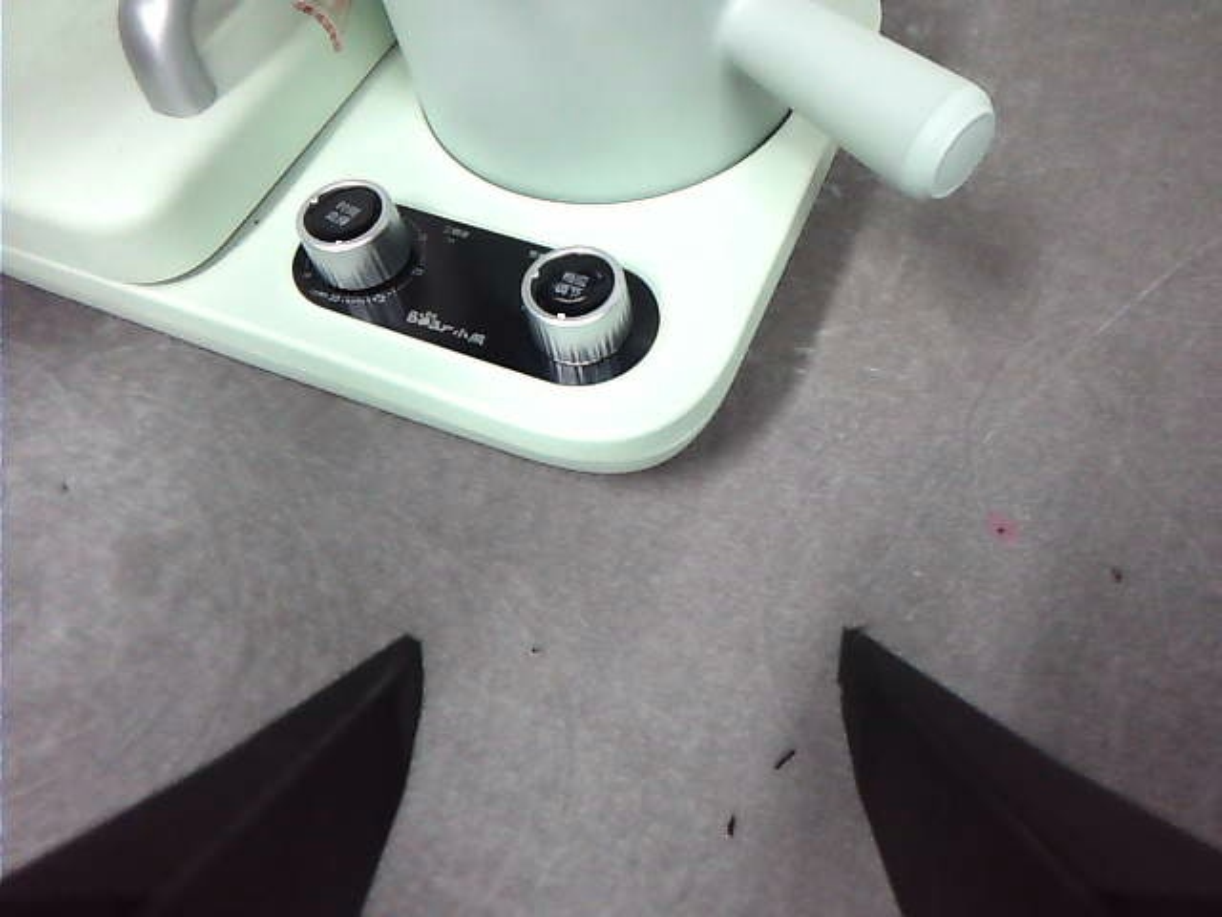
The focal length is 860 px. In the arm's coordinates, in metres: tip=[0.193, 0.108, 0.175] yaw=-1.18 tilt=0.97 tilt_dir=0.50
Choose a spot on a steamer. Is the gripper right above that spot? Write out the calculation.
Steamer: pixel (575, 98)
Going straight down, the gripper lands at: (706, 852)
Error right in the image ≈ -0.025 m
Error up in the image ≈ 0.200 m
Image right, in the arm's axes = (cos(yaw), sin(yaw)) = (cos(-1.18), sin(-1.18)) = (0.381, -0.925)
Image up, in the arm's axes = (-sin(yaw), cos(yaw)) = (0.925, 0.381)
Move = error right × image right + error up × image up = -0.025 × (0.381, -0.925) + 0.200 × (0.925, 0.381) = (0.175, 0.099) m
New position = tip + move = (0.193, 0.108) + (0.175, 0.099) = (0.368, 0.207) m
Distance to move = √(0.175² + 0.099²) = 0.201 m
Lined up (within 0.02 m)? 0.201 ≥ 0.02, so no
